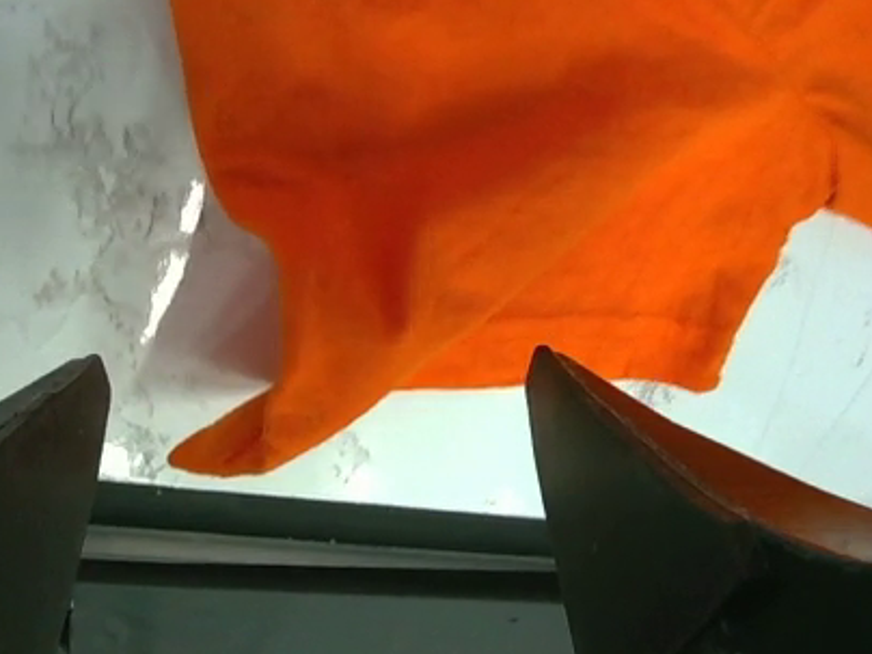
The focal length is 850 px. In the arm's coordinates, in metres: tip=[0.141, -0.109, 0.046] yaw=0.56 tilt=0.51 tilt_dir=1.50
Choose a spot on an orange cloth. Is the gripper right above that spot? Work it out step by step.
Orange cloth: at (547, 26)
Where the gripper would land: (247, 265)
Error right in the picture ~ 0.066 m
Error up in the picture ~ 0.048 m
Picture right, in the arm's axes = (cos(yaw), sin(yaw)) = (cos(0.56), sin(0.56)) = (0.847, 0.531)
Picture up, in the arm's axes = (-sin(yaw), cos(yaw)) = (-0.531, 0.847)
Move = error right * picture right + error up * picture up = 0.066 * (0.847, 0.531) + 0.048 * (-0.531, 0.847) = (0.030, 0.076) m
Goal = tip + move = (0.141, -0.109) + (0.030, 0.076) = (0.171, -0.033) m
Length of the move = sqrt(0.030**2 + 0.076**2) = 0.082 m
Lined up (within 0.02 m)? 0.082 >= 0.02, so no
